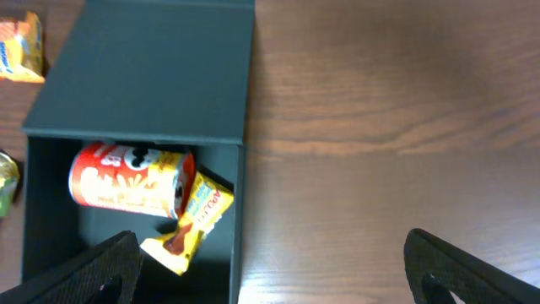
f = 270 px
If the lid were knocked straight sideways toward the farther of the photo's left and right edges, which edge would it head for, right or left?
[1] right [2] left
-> 1
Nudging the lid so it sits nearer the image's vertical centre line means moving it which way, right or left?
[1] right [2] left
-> 1
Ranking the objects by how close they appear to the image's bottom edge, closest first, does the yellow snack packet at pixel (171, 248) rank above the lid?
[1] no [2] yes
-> 2
